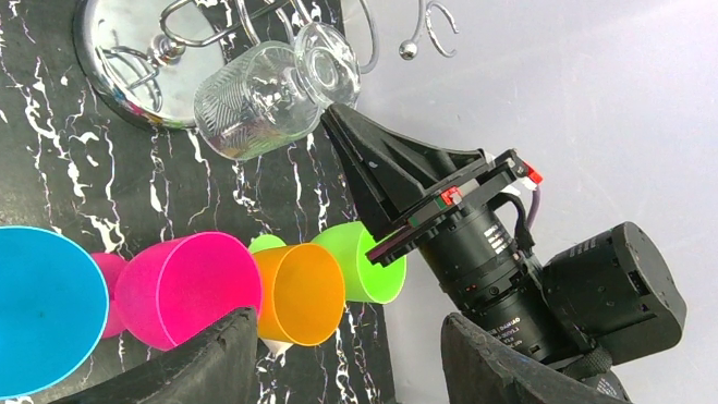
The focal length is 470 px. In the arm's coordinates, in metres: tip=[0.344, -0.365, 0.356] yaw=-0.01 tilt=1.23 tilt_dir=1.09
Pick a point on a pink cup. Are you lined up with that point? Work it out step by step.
Pink cup: at (191, 278)
Going straight down, the gripper lands at: (92, 321)
Error right in the picture ≈ 0.088 m
Error up in the picture ≈ 0.033 m
Picture right, in the arm's axes = (cos(yaw), sin(yaw)) = (cos(-0.01), sin(-0.01)) = (1.000, -0.010)
Picture up, in the arm's axes = (-sin(yaw), cos(yaw)) = (0.010, 1.000)
Move = error right · picture right + error up · picture up = 0.088 · (1.000, -0.010) + 0.033 · (0.010, 1.000) = (0.088, 0.032) m
New position = tip + move = (0.344, -0.365) + (0.088, 0.032) = (0.432, -0.333) m
Distance to move = √(0.088² + 0.032²) = 0.094 m
Lined up (within 0.02 m)? 0.094 ≥ 0.02, so no
